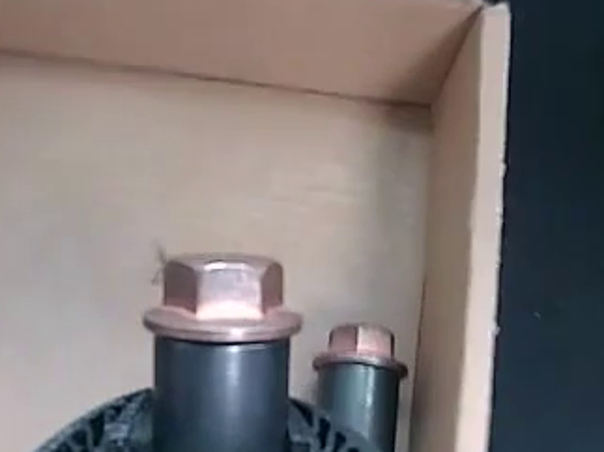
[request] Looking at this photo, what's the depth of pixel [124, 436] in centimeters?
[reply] 11.1 centimetres
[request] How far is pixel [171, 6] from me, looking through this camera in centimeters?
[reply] 19.8 centimetres
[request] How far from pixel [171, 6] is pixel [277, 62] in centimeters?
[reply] 2.9 centimetres
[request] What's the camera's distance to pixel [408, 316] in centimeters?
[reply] 19.4 centimetres
